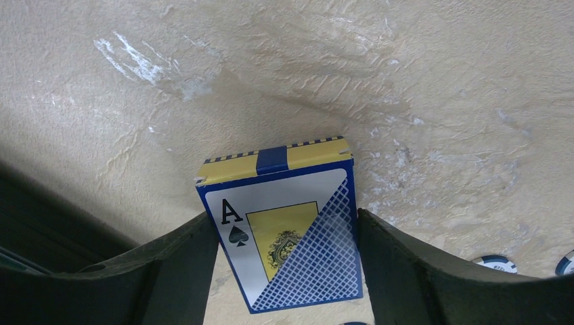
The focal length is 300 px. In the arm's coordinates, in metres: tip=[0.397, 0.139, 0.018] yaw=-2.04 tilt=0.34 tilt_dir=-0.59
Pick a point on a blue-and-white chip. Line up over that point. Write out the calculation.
Blue-and-white chip: pixel (501, 261)
Spot straight below the gripper: (288, 218)
Offset right in the picture ≈ 0.133 m
Offset up in the picture ≈ -0.044 m
Picture right, in the arm's axes = (cos(yaw), sin(yaw)) = (cos(-2.04), sin(-2.04)) = (-0.452, -0.892)
Picture up, in the arm's axes = (-sin(yaw), cos(yaw)) = (0.892, -0.452)
Move = offset right * picture right + offset up * picture up = 0.133 * (-0.452, -0.892) + (-0.044) * (0.892, -0.452) = (-0.099, -0.099) m
New position = tip + move = (0.397, 0.139) + (-0.099, -0.099) = (0.298, 0.040) m
Length of the move = sqrt((-0.099)^2 + (-0.099)^2) = 0.140 m
Already lined up (within 0.02 m)? 0.140 >= 0.02, so no
